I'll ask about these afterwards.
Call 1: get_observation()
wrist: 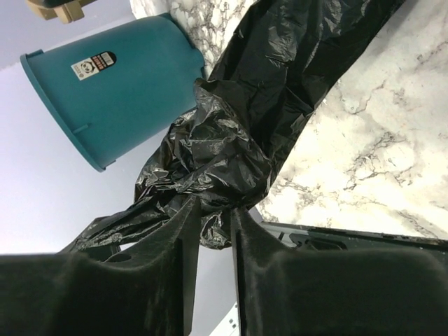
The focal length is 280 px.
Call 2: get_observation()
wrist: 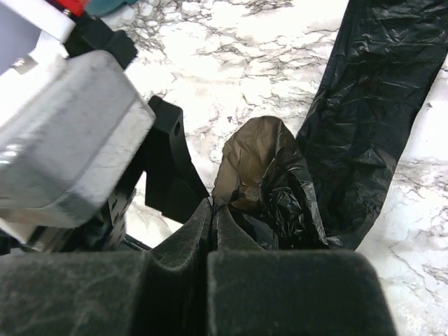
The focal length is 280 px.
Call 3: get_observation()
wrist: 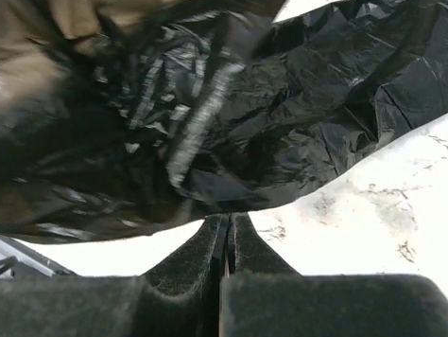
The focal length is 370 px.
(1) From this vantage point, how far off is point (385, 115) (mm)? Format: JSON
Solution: {"estimate_mm": 221}
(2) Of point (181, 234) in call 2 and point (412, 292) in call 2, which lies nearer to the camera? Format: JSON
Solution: {"estimate": "point (181, 234) in call 2"}
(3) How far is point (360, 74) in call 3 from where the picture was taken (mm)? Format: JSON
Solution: {"estimate_mm": 226}
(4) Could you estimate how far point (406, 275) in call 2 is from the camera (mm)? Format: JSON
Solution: {"estimate_mm": 269}
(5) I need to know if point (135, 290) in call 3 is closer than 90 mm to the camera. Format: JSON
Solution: {"estimate": true}
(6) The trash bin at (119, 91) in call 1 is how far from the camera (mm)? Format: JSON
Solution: {"estimate_mm": 459}
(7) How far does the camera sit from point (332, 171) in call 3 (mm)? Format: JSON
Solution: {"estimate_mm": 241}
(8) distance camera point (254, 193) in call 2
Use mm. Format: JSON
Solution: {"estimate_mm": 164}
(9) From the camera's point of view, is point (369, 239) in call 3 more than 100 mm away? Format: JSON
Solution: {"estimate": true}
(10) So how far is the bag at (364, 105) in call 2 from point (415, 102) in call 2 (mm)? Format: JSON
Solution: {"estimate_mm": 49}
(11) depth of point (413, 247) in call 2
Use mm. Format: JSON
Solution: {"estimate_mm": 270}
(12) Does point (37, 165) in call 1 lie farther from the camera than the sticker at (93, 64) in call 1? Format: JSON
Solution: {"estimate": true}
